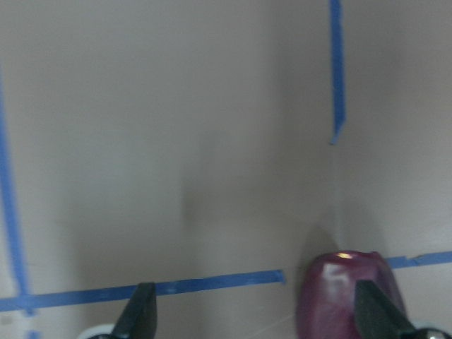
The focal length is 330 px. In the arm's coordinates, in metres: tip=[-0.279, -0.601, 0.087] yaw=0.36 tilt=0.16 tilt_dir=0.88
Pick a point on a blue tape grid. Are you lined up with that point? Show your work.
Blue tape grid: at (336, 18)
Spot straight below the gripper: (228, 242)
Gap right in the picture ~ 0.084 m
Gap up in the picture ~ 0.169 m
Picture right, in the arm's axes = (cos(yaw), sin(yaw)) = (cos(0.36), sin(0.36)) = (0.936, 0.352)
Picture up, in the arm's axes = (-sin(yaw), cos(yaw)) = (-0.352, 0.936)
Move = gap right * picture right + gap up * picture up = 0.084 * (0.936, 0.352) + 0.169 * (-0.352, 0.936) = (0.019, 0.188) m
New position = tip + move = (-0.279, -0.601) + (0.019, 0.188) = (-0.260, -0.413) m
Length of the move = sqrt(0.019**2 + 0.188**2) = 0.189 m
Lined up (within 0.02 m)? 0.189 >= 0.02, so no
